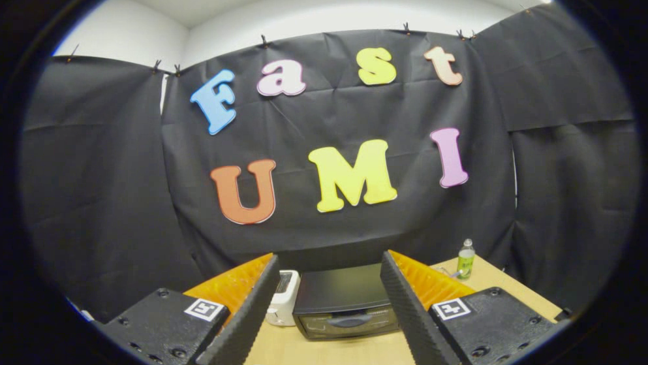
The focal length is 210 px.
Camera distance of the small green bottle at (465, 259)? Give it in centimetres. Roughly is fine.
57
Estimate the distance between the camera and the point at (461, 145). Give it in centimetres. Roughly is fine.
89
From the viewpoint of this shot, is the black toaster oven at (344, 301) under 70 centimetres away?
Yes
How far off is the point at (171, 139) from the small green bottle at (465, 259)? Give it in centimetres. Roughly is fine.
147
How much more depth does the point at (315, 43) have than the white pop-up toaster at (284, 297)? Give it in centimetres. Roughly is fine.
42
